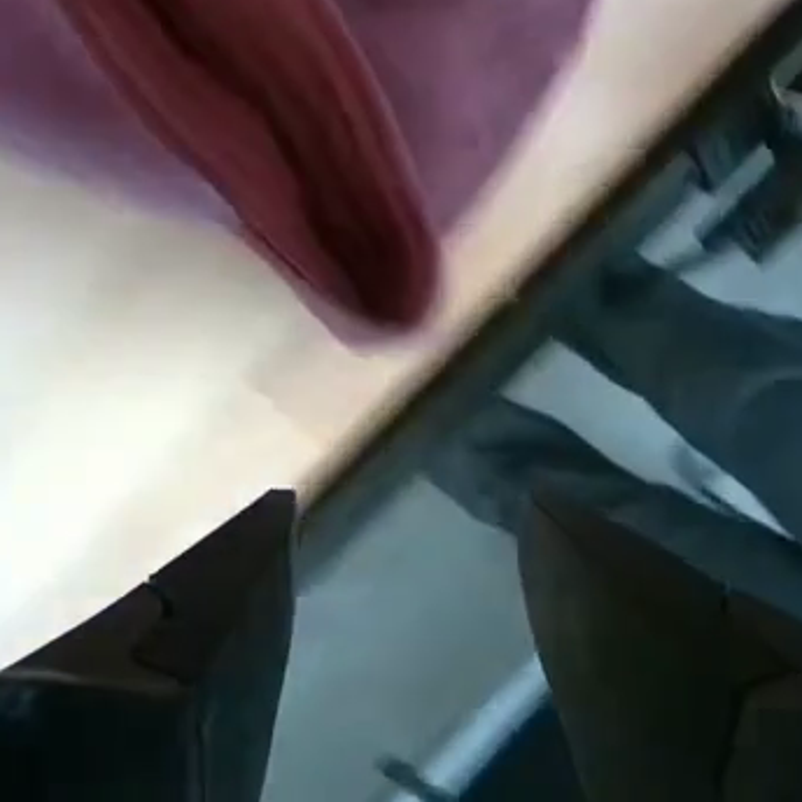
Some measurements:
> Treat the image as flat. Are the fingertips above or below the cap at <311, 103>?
below
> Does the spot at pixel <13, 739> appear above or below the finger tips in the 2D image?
below
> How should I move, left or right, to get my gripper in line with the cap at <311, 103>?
left
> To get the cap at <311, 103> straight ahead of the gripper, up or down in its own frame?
up
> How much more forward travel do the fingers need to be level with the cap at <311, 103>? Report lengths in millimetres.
around 55 millimetres
